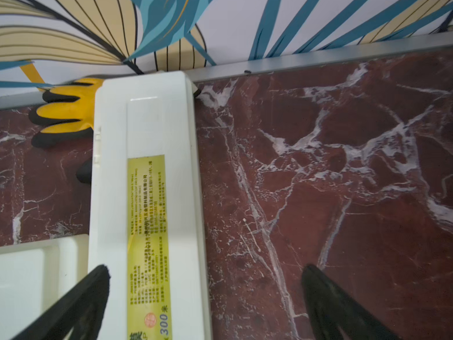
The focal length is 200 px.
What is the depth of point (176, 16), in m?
0.23
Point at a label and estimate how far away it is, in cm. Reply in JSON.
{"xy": [149, 318], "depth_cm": 13.1}
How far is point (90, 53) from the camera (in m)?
0.26
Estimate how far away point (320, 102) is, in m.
0.25
